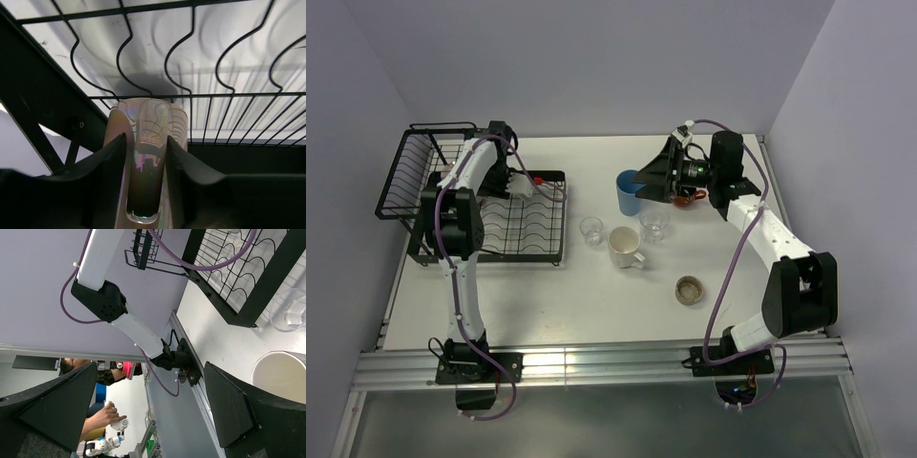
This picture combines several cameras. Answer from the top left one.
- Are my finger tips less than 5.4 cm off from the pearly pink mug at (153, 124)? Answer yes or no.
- yes
